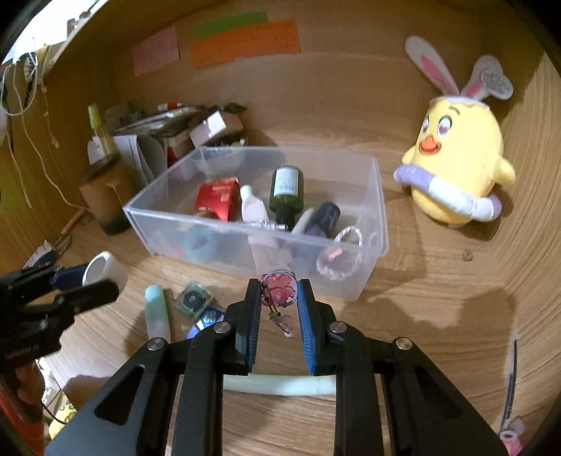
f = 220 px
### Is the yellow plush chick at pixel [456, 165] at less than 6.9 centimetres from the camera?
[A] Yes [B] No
B

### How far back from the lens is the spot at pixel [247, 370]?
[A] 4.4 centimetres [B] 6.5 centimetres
B

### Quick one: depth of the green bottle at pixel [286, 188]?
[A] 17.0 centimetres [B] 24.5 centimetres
B

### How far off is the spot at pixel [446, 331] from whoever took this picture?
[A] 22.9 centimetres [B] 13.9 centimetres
B

